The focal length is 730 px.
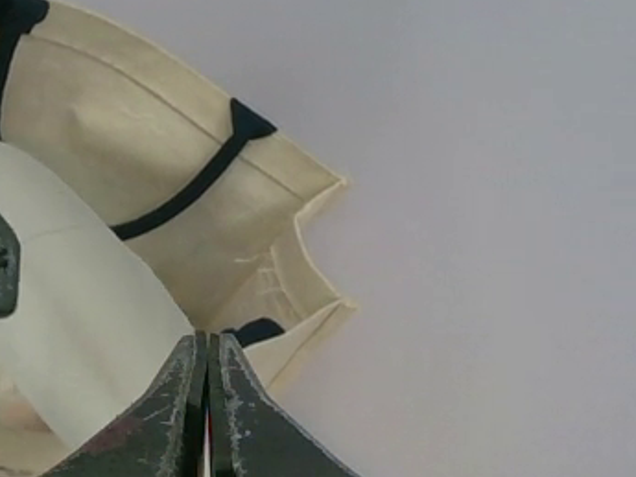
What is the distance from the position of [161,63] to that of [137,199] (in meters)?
0.099

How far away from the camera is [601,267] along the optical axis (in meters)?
0.531

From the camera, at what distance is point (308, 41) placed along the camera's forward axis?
0.490 m

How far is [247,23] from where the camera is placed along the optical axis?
491 mm

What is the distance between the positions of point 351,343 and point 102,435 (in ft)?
1.708

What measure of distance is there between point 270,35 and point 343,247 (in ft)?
0.553

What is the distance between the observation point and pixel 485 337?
57.6 cm

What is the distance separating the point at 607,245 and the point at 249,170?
0.824 feet

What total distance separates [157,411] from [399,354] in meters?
0.515

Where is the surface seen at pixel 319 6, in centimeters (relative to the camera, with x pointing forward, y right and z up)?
(47.8, 0.0, 15.2)

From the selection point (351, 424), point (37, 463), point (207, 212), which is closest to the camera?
point (37, 463)

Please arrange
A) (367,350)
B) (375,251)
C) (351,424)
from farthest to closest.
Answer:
(351,424) > (367,350) > (375,251)

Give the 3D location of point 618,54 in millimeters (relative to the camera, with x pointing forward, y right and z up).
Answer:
(460, 179, 111)

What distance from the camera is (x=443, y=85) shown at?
489mm

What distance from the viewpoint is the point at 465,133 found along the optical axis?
1.645ft

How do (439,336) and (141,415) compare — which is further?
(439,336)

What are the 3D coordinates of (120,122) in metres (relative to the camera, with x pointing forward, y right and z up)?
(0.481, -0.134, 0.079)

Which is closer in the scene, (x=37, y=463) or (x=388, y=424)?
(x=37, y=463)

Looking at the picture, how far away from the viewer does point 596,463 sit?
2.017ft

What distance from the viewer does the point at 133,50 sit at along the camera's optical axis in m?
0.455

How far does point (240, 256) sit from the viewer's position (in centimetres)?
51.0

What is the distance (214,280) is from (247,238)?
0.047 m

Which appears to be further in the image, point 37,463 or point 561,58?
point 561,58
